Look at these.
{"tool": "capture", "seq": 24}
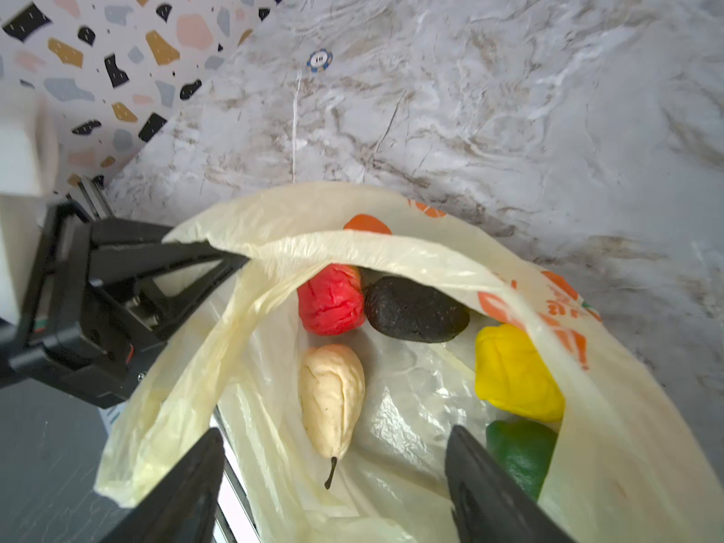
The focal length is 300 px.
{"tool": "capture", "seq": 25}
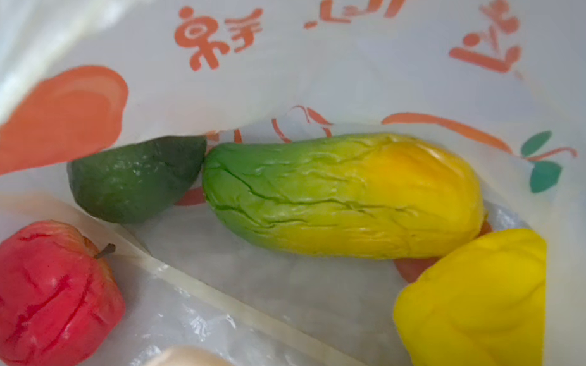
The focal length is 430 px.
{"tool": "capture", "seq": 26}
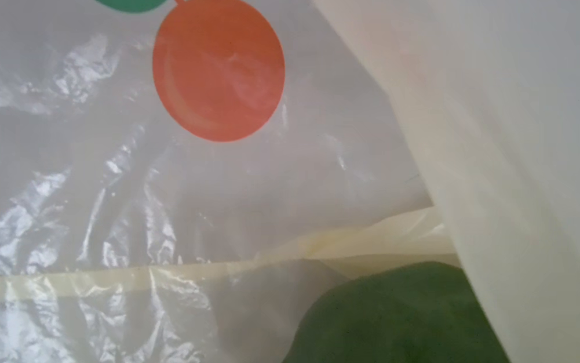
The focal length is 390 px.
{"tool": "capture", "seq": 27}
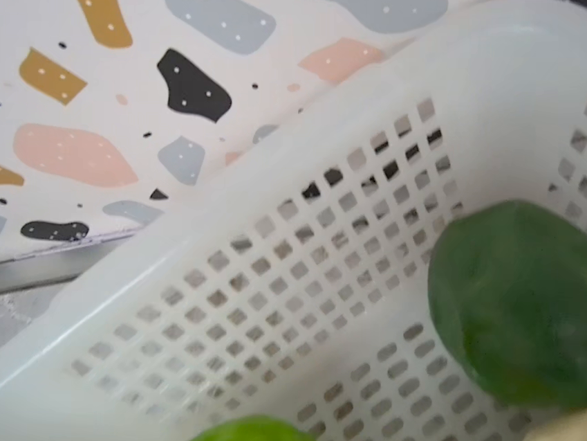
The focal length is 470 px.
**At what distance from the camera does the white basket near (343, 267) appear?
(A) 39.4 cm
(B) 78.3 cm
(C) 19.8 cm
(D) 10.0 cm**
(C)

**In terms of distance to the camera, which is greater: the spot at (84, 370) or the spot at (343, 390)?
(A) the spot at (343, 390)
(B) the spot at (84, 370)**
(A)

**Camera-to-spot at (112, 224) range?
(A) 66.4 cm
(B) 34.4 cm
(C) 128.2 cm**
(B)

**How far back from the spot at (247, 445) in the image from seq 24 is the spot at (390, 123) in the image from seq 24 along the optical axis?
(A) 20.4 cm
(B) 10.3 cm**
(A)

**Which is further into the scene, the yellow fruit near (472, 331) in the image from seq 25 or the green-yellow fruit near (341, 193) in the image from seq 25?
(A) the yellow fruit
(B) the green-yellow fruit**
(B)

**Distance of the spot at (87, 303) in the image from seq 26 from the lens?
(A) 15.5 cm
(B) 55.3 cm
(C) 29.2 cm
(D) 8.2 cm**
(A)

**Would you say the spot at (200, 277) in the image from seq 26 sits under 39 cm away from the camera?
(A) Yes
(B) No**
(A)

